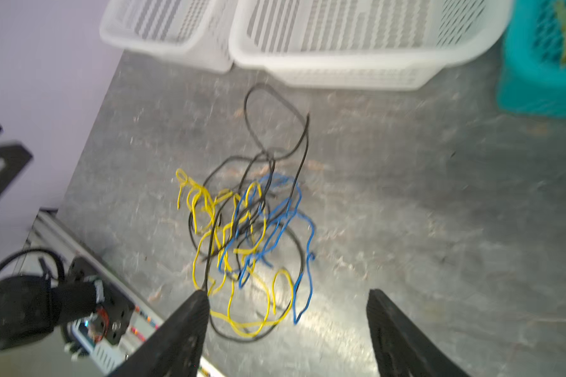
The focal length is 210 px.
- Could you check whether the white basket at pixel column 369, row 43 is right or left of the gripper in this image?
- Right
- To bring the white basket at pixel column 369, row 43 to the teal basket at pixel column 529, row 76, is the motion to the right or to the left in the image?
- Right
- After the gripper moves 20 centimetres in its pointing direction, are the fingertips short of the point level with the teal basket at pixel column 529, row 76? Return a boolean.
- False
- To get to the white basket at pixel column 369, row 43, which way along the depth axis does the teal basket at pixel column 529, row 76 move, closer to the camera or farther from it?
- Farther
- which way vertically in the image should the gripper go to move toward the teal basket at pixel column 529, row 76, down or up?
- Up
